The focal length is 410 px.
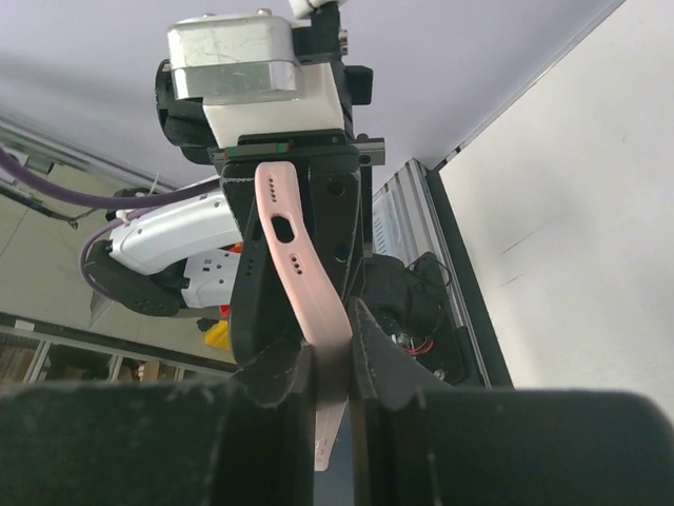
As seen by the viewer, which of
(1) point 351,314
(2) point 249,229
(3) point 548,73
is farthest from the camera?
(3) point 548,73

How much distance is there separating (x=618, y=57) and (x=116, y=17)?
625mm

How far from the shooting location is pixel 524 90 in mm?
578

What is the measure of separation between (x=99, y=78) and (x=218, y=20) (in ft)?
1.939

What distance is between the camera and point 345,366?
0.104m

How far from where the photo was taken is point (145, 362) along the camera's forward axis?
101.16 inches

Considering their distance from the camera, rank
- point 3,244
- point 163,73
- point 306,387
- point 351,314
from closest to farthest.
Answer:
point 306,387
point 351,314
point 163,73
point 3,244

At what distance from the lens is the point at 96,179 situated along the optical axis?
2.341 feet

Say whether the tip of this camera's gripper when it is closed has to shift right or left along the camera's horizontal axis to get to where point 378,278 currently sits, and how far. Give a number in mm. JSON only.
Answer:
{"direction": "right", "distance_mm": 49}

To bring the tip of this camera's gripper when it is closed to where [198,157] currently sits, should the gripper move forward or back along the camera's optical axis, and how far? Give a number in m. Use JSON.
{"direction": "forward", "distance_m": 0.139}

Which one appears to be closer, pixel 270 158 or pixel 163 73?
pixel 270 158

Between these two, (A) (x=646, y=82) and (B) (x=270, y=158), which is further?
(A) (x=646, y=82)

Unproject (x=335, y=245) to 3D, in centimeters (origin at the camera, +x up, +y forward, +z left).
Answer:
(0.6, 19.4, 0.1)

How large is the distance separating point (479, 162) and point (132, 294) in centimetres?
49.0

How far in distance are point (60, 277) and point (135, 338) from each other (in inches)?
21.67

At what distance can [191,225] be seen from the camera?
36.2 cm

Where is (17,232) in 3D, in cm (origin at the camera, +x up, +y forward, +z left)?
(14.7, 227.8, 179.8)

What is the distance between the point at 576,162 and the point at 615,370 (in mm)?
235

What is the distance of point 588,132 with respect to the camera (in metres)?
0.469

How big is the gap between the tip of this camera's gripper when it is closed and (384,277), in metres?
0.342

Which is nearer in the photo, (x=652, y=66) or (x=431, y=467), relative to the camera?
(x=431, y=467)

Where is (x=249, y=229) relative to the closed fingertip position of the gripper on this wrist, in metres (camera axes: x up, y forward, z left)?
(0.029, 0.013, 0.034)

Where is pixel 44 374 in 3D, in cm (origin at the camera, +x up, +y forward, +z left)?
(-66.1, 232.1, 167.5)

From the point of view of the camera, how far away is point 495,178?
0.564m

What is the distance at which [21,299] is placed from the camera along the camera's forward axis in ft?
7.305

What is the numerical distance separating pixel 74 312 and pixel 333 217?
2661 mm

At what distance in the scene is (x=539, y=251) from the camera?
46.9 centimetres
